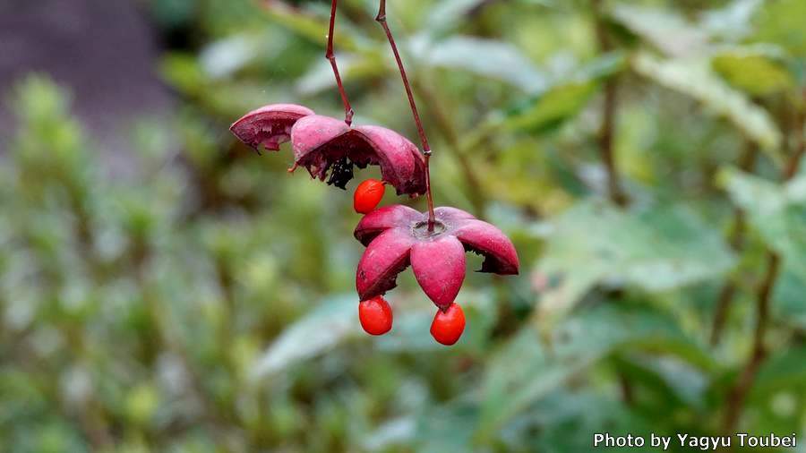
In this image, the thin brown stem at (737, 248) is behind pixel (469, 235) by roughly 4.8 inches.
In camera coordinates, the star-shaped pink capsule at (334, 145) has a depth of 7.5 inches.
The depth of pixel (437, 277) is 7.1 inches.
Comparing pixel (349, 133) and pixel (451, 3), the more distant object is pixel (451, 3).
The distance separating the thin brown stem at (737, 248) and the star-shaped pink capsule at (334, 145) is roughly 5.9 inches.
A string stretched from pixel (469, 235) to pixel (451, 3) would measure 4.4 inches.
